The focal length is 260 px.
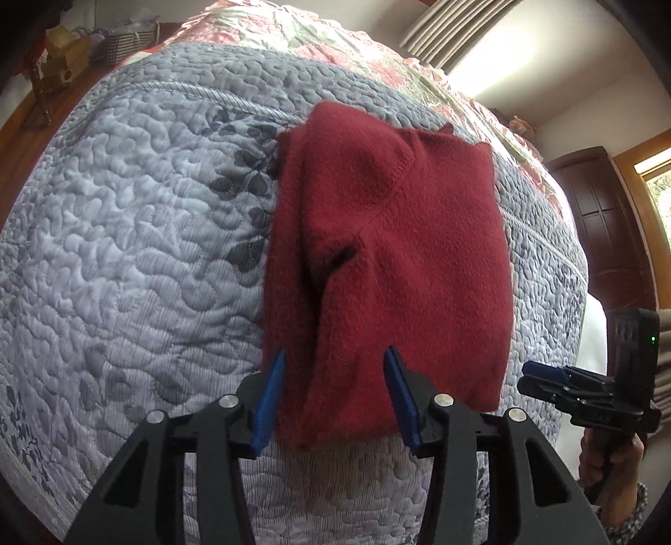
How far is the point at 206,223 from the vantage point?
0.167m

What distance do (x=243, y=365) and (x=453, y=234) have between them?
0.603 ft

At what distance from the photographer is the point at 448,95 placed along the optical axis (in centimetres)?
79.1

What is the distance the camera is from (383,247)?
156 millimetres

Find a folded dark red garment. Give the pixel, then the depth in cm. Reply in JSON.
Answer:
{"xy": [390, 260], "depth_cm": 15.6}

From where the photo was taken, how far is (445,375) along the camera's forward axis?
16.1 cm

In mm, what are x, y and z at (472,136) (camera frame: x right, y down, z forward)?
(215, -233, 313)

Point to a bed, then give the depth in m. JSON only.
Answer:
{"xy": [126, 252], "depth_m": 0.135}

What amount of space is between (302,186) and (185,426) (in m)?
0.158

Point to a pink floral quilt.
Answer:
(336,46)

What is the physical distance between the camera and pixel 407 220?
0.176 meters

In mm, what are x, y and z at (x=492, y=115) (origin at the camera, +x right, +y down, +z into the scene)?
(819, -883, 934)

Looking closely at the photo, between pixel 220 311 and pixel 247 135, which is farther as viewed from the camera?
pixel 247 135

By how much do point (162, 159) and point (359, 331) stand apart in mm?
213

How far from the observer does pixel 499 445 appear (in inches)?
2.34

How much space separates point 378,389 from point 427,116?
0.341m

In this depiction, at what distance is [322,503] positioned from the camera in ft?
0.500

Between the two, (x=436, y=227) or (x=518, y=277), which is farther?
(x=518, y=277)

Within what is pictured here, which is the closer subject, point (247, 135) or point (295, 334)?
point (295, 334)

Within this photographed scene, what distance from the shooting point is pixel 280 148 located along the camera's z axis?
203mm
